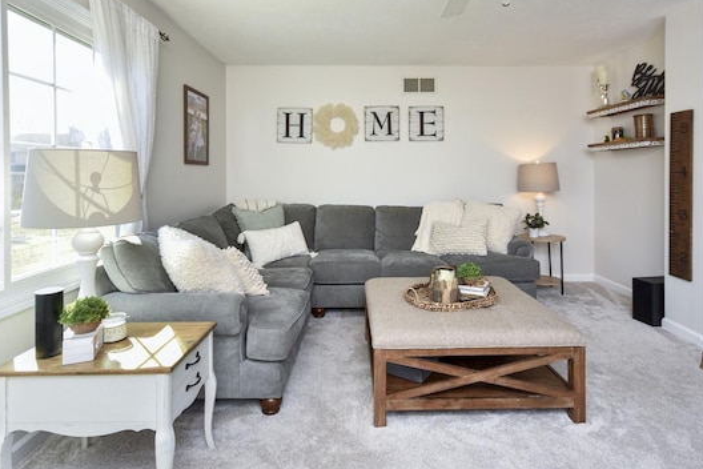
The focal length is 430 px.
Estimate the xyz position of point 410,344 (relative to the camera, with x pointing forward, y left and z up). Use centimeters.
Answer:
(201, -28, -51)

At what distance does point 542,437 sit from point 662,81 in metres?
3.31

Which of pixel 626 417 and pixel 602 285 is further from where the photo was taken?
pixel 602 285

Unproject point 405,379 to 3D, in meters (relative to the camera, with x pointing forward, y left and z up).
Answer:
(2.20, -0.28, -0.74)

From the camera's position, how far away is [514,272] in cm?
377

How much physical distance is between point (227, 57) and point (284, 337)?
3.44 m

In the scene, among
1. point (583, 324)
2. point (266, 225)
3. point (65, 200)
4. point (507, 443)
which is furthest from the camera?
point (266, 225)

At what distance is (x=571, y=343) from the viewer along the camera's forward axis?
1.99 meters

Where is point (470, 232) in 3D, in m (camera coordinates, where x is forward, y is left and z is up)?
(4.02, -1.13, 0.02)

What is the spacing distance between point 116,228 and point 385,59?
3.09m

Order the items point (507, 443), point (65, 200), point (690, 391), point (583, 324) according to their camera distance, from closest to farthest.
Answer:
point (65, 200) < point (507, 443) < point (690, 391) < point (583, 324)

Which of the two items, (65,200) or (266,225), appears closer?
(65,200)

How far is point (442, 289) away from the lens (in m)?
2.38

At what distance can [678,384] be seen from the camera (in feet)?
7.86

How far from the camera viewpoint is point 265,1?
9.92 ft

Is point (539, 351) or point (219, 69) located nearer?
point (539, 351)

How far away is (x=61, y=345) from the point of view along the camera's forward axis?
1.61 meters

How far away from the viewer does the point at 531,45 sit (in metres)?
3.96

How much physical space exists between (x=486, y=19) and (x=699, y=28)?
148cm

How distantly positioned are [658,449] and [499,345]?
2.48 ft

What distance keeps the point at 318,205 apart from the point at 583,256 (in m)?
3.10

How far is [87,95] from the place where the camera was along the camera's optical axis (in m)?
2.48

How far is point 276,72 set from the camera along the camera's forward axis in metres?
4.77
